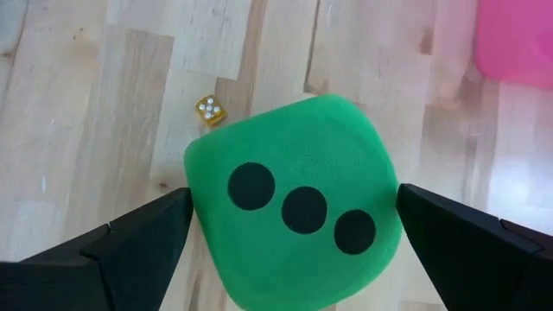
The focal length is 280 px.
Give the depth of the bright green die at pixel (294,208) relative to the camera.
[A] 10.3 cm
[B] 6.7 cm
[C] 2.9 cm
[D] 4.4 cm
[A] 10.3 cm
What's the range from the camera to the tiny yellow die at pixel (208,110)?
[A] 16.9 cm
[B] 36.7 cm
[A] 16.9 cm
Need depth of the point at (108,118) from the camera.
[A] 25.6 cm
[B] 37.7 cm
[C] 55.6 cm
[D] 17.4 cm
[D] 17.4 cm
From this vantage point, how far off is the point at (486,27)?
[A] 20.5 cm
[B] 43.7 cm
[A] 20.5 cm
